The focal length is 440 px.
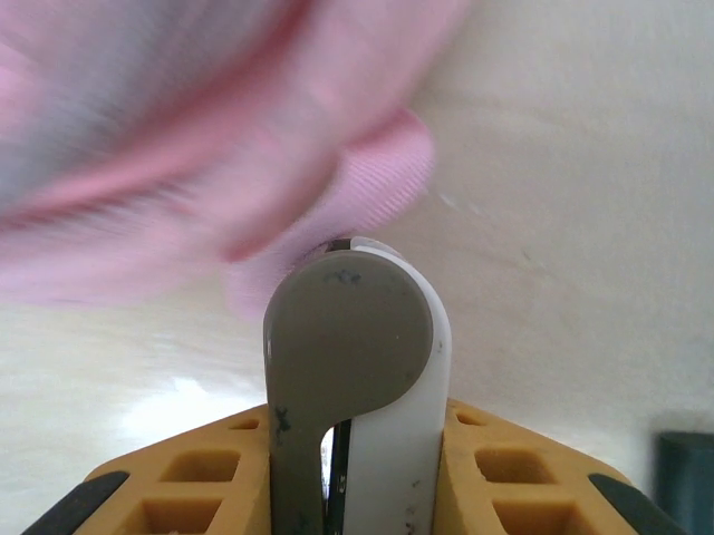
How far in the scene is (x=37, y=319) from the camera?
149mm

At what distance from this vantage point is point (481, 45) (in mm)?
131

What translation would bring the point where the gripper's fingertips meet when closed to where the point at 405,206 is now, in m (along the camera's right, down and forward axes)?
(0.015, -0.052, 0.041)

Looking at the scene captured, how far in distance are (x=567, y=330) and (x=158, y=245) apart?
5.10 inches

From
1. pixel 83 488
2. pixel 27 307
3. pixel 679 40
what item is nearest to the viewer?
pixel 83 488

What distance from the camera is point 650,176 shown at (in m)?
0.127

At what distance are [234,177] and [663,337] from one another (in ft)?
0.452

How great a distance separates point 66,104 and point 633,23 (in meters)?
0.179

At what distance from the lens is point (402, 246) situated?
135 millimetres

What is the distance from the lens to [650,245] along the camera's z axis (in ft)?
0.419

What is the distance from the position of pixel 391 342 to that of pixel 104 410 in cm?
12.6

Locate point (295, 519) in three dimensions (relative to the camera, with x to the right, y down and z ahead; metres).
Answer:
(-0.009, 0.040, 0.069)

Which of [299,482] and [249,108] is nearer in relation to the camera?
[299,482]

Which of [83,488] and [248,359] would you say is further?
[248,359]

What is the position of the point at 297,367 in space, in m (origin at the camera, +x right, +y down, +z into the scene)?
(-0.009, 0.016, 0.068)

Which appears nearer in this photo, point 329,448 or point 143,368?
point 329,448

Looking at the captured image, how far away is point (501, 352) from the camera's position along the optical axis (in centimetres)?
13.3

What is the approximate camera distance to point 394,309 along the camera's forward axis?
0.067m

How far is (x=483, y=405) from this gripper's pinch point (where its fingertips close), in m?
0.057

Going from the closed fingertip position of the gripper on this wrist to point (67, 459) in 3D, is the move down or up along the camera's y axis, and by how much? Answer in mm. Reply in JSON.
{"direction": "down", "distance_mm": 33}

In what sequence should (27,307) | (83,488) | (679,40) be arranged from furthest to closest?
(27,307)
(679,40)
(83,488)

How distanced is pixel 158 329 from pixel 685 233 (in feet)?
0.540

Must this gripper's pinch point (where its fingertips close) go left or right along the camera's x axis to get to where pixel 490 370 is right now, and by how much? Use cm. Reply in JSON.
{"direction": "right", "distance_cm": 4.1}

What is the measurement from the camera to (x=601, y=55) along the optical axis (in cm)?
12.8

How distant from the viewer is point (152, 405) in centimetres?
14.5

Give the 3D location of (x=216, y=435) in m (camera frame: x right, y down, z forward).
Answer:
(-0.024, 0.029, 0.075)

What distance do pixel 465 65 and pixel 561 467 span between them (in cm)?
11.3
